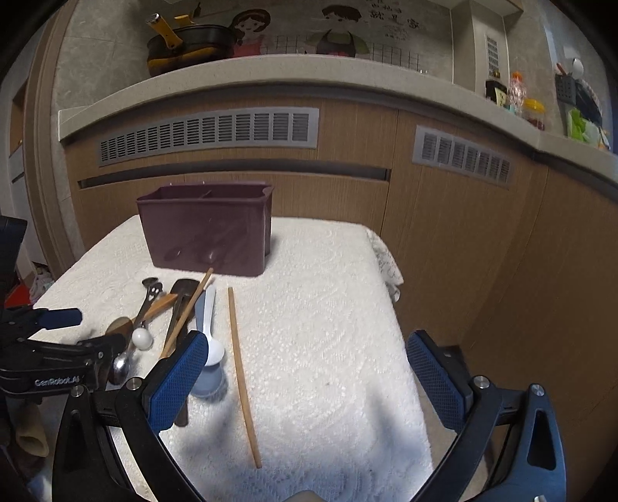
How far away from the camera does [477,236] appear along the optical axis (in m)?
0.480

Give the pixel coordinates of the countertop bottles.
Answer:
(516,96)

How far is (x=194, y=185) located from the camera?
309 mm

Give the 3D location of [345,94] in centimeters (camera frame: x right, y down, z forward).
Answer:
(7.1, -31.0, 35.6)

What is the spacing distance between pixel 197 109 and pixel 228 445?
532 millimetres

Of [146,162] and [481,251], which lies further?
[481,251]

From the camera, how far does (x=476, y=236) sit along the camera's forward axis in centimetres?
48.1

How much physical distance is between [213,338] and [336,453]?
0.500ft

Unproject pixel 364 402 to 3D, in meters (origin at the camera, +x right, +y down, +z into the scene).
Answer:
(0.046, 0.114, 0.164)

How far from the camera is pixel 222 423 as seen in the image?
0.459ft

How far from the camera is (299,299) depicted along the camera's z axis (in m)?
0.273

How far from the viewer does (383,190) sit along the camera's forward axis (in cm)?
44.9

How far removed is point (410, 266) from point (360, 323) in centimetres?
35.4

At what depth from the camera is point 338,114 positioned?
1.239ft

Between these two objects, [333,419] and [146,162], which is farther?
[146,162]

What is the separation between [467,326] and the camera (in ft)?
2.113

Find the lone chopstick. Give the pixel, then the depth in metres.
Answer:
(240, 371), 0.183 metres

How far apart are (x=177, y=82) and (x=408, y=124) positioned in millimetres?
465

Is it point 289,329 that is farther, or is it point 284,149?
point 284,149
